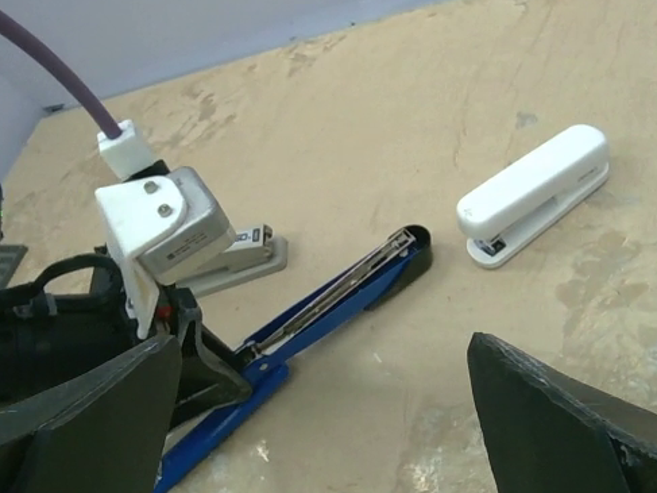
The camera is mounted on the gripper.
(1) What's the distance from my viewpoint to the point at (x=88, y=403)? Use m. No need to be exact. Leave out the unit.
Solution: 0.09
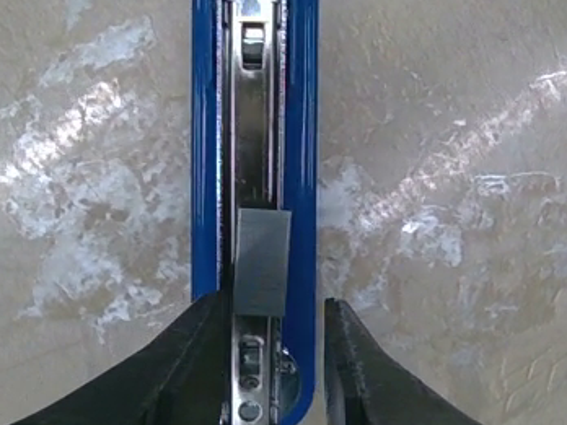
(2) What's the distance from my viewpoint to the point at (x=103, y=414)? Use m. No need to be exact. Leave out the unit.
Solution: 0.08
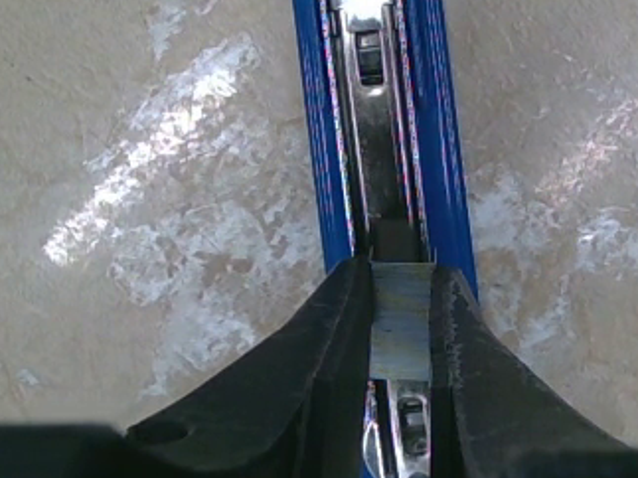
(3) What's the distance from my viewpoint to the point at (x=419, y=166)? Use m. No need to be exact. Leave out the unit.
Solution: 0.15
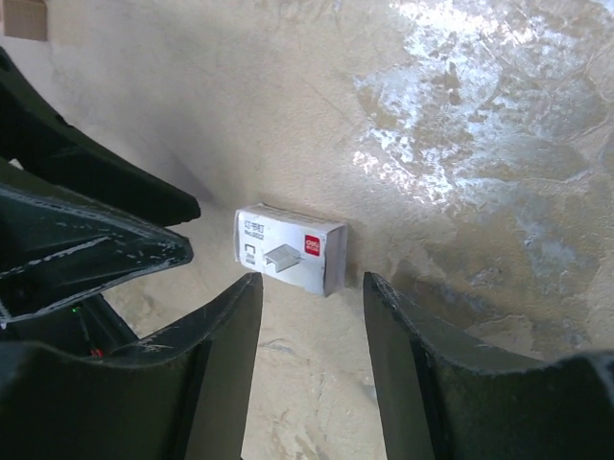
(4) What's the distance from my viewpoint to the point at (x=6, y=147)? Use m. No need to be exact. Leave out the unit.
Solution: 0.18
